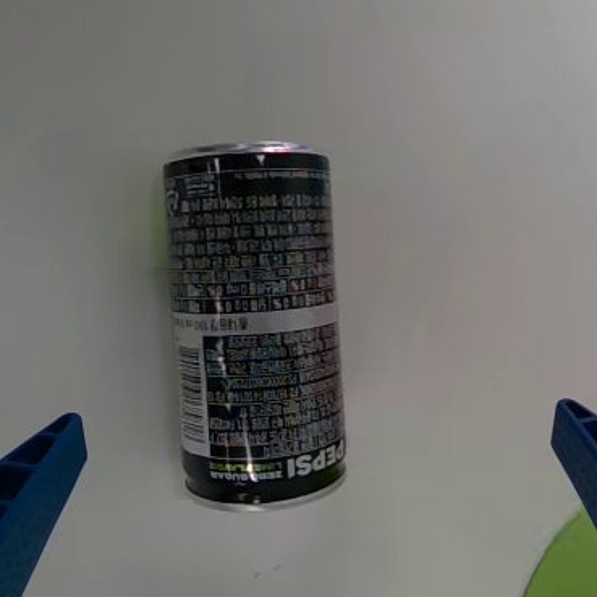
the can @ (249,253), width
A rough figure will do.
5 cm.
